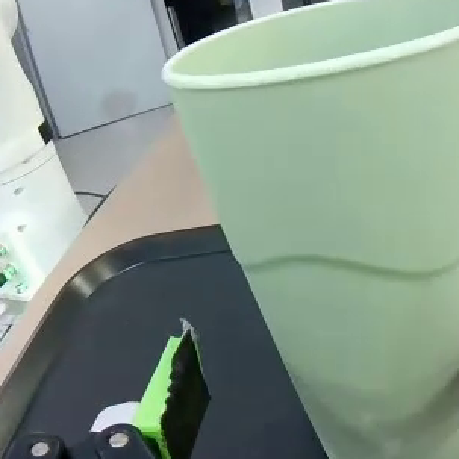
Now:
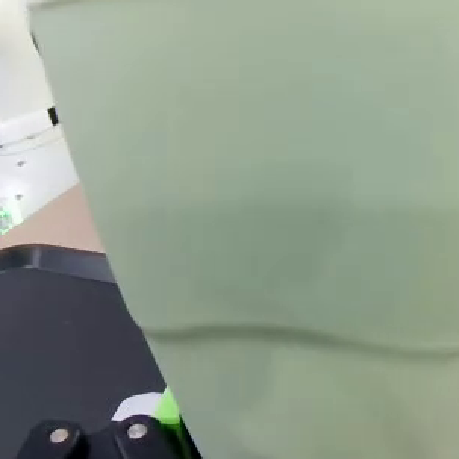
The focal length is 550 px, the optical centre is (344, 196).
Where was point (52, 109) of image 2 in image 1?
[42, 126]
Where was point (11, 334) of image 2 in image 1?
[200, 316]
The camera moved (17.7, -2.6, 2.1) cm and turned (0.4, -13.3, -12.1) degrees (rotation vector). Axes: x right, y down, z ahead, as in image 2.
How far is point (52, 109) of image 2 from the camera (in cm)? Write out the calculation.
Same point in image 1: (42, 126)
Lens distortion: too large to triangulate
Estimated depth: about 62.9 cm
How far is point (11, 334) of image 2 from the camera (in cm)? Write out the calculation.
Same point in image 1: (200, 316)
Lens distortion: too large to triangulate
Estimated depth: about 28.2 cm
